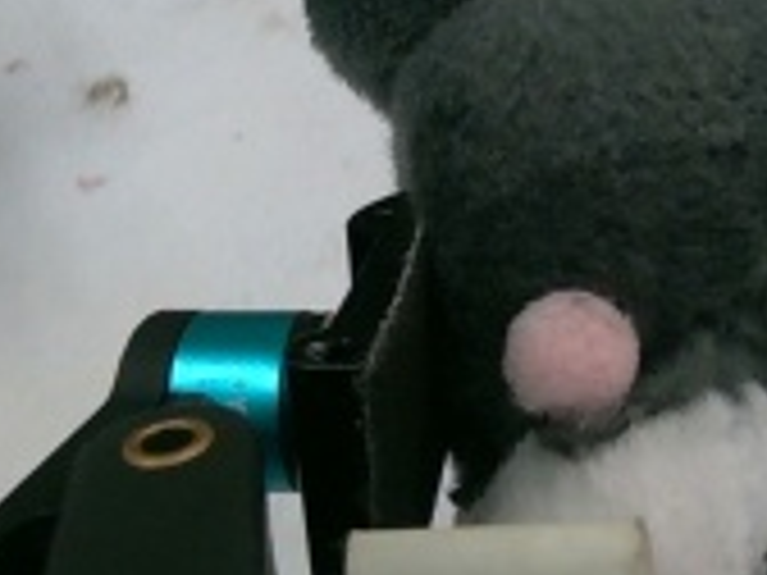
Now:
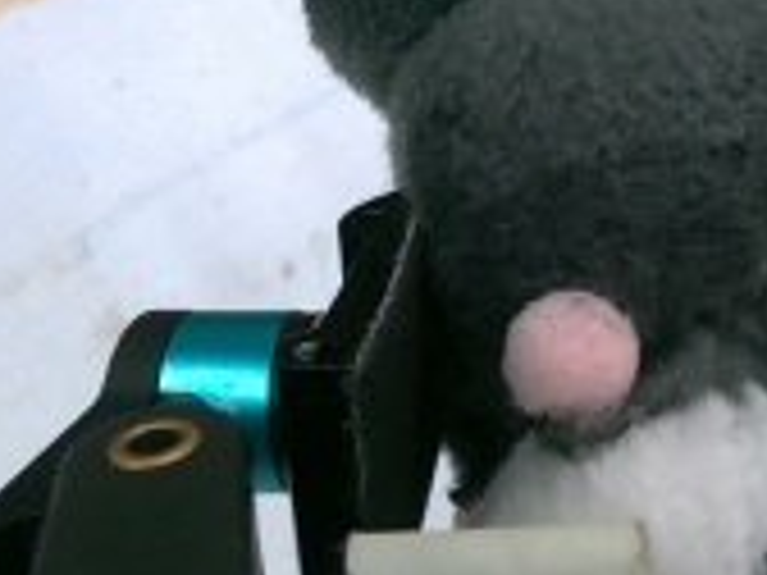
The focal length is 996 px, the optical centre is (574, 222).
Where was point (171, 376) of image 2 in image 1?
on the gripper
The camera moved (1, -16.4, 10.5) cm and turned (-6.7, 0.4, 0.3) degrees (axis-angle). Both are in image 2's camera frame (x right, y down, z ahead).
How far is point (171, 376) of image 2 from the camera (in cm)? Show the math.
Match in image 1: it moves with the camera, so can't triangulate
Depth ≈ 7.7 cm
